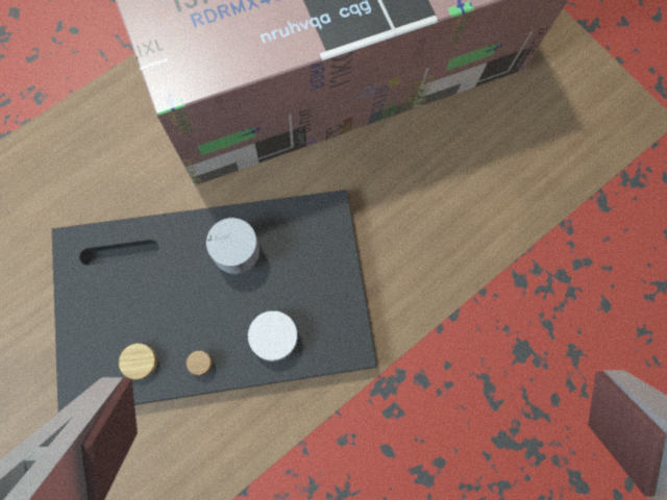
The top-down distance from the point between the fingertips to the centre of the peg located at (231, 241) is 9.8 cm.
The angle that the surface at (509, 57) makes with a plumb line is 0°.
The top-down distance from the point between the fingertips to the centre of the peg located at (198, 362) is 7.2 cm.
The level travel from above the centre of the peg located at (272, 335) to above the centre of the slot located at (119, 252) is 9.9 cm.
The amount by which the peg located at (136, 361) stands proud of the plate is 0.6 cm.
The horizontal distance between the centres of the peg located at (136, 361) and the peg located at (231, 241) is 7.8 cm.
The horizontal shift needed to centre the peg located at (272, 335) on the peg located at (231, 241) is 5.3 cm.
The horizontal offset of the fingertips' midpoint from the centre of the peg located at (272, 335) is 4.6 cm.
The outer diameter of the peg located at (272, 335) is 2.5 cm.
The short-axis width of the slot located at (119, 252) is 1.0 cm.
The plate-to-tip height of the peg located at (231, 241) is 2.0 cm.
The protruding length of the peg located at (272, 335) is 1.1 cm.
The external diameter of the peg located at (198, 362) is 1.2 cm.
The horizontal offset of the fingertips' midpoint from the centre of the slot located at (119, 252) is 14.4 cm.
